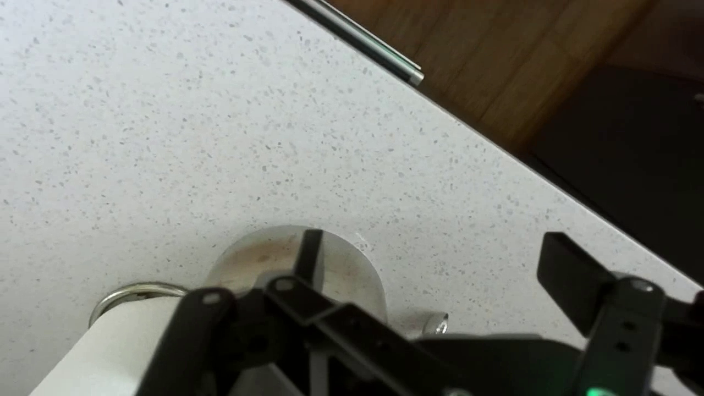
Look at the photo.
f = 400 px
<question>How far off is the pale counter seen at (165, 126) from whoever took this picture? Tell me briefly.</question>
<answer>The pale counter seen at (165, 126) sits about 31.0 centimetres away.</answer>
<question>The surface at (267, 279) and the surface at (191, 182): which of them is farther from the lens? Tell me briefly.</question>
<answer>I'd go with the surface at (191, 182).</answer>
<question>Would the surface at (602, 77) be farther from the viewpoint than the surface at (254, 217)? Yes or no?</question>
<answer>Yes</answer>
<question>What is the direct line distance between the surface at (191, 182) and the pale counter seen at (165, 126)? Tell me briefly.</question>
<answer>Around 4.8 centimetres.</answer>
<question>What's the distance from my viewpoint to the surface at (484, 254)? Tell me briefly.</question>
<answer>35.6 centimetres.</answer>
